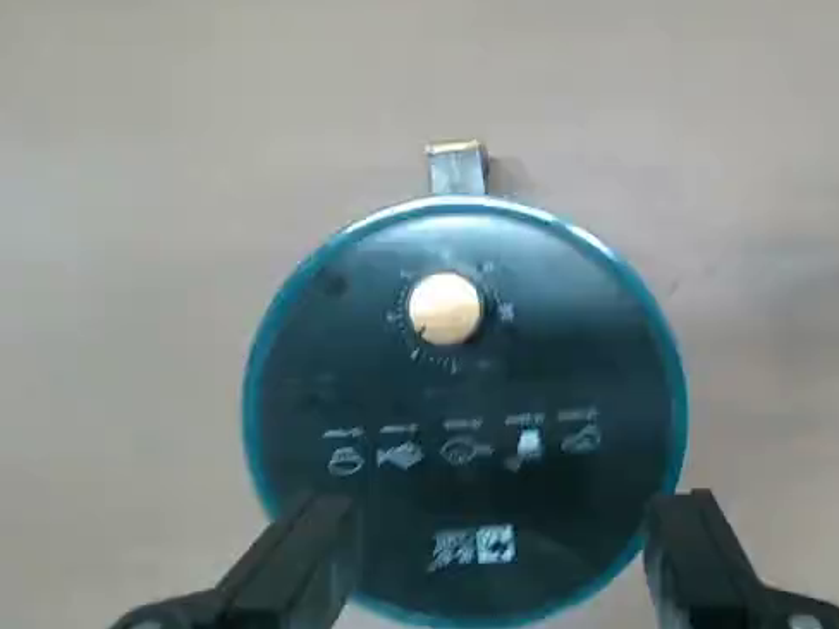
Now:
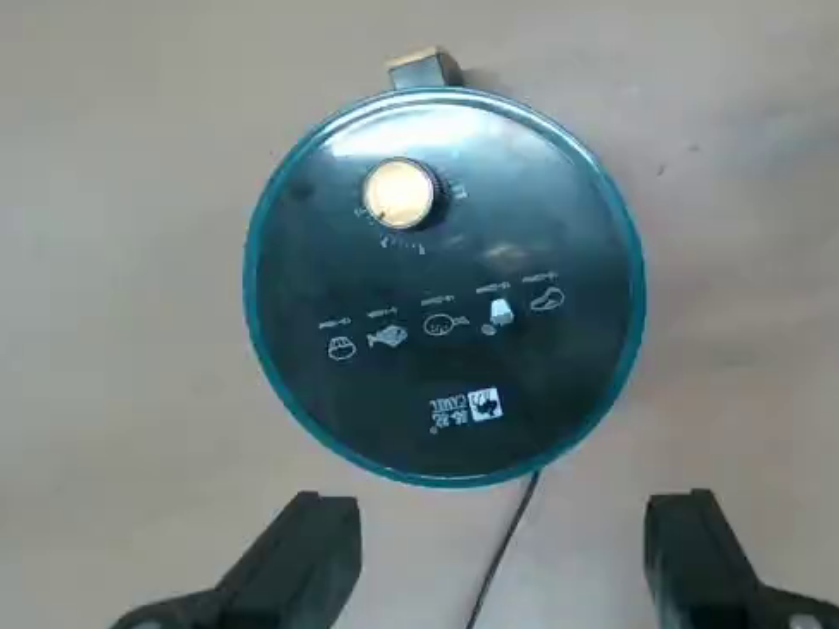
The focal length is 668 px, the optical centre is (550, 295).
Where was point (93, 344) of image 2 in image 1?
[27, 381]
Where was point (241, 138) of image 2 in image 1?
[242, 187]
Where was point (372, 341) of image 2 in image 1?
[381, 458]
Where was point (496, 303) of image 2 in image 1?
[525, 436]
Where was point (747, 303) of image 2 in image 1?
[741, 435]
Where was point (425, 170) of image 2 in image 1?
[476, 288]
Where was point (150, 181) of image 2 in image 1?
[132, 216]
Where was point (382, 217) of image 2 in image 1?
[423, 331]
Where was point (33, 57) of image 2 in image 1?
[30, 67]
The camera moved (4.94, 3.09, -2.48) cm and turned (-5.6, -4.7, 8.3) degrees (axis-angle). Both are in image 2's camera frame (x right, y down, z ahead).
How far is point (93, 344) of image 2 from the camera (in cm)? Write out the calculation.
Same point in image 1: (27, 381)
Lens distortion: small
With the camera's turn undone = (27, 381) rotated by (5.6, 4.7, -8.3) degrees = (128, 378)
Parallax in x = 128 − 93 = 35 px
Pixels from centre = 128 − 550 = -422 px
Depth = (focal length × move right − pixels from centre × move ahead) / parallax = (668 × 4.94 − (-422) × (-2.48)) / 35 = (3299.92 − 1046.56) / 35 = 2253.36 / 35 = 64.4 cm
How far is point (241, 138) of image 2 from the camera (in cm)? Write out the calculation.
Same point in image 1: (242, 187)
Lens distortion: small
With the camera's turn undone = (242, 187) rotated by (5.6, 4.7, -8.3) degrees = (285, 165)
Parallax in x = 285 − 241 = 44 px
Pixels from centre = 285 − 550 = -265 px
Depth = (focal length × move right − pixels from centre × move ahead) / parallax = (668 × 4.94 − (-265) × (-2.48)) / 44 = (3299.92 − 657.2) / 44 = 2642.72 / 44 = 60.1 cm
